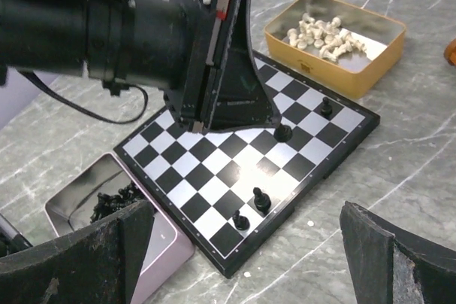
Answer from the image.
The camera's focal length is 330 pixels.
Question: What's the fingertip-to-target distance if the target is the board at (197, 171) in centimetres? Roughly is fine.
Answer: 31

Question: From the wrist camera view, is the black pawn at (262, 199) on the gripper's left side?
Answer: No.

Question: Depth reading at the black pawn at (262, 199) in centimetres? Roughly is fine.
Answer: 39

